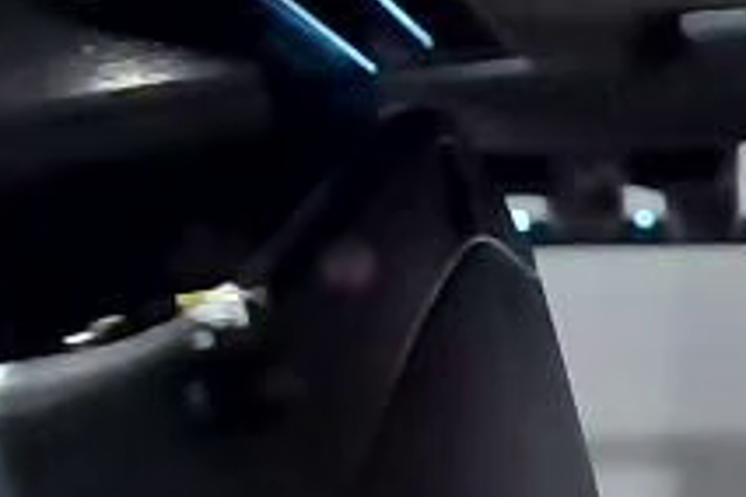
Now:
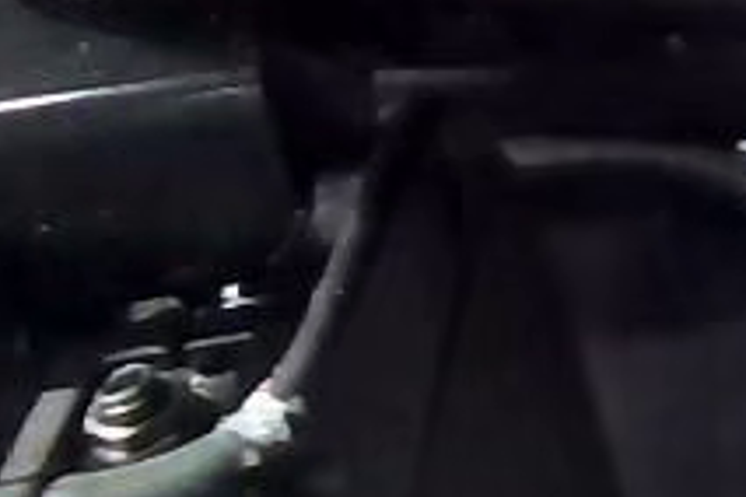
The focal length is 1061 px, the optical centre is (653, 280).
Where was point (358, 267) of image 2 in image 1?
on the gripper
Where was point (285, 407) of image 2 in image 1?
moved
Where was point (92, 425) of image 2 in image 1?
on the gripper
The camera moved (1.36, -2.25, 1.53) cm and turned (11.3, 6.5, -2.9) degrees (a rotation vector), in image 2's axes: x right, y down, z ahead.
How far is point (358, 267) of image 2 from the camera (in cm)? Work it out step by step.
Same point in image 1: it moves with the camera, so can't triangulate
Estimated depth ≈ 6.5 cm
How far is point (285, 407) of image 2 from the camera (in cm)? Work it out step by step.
Same point in image 1: it moved, so can't triangulate
Estimated depth ≈ 5.6 cm
